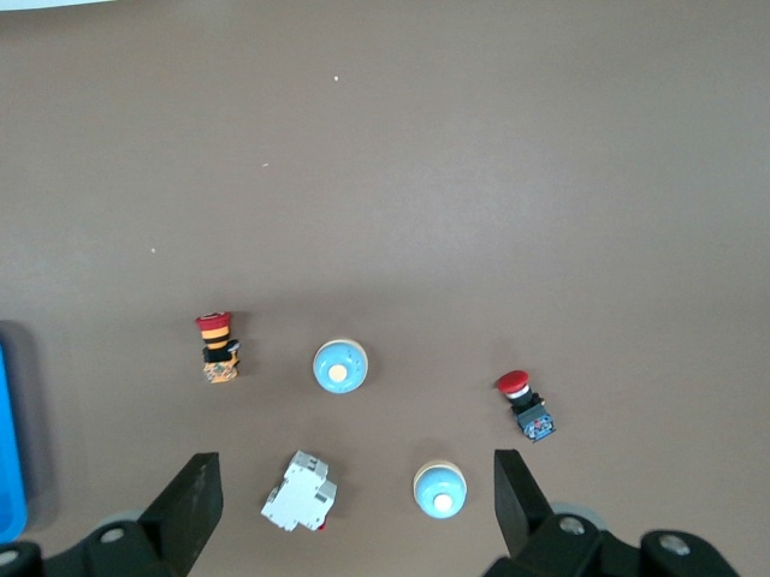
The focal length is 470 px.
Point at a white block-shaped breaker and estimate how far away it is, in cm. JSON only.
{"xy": [298, 493], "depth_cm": 53.8}
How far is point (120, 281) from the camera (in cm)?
55.0
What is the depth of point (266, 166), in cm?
53.9
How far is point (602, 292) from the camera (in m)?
0.553
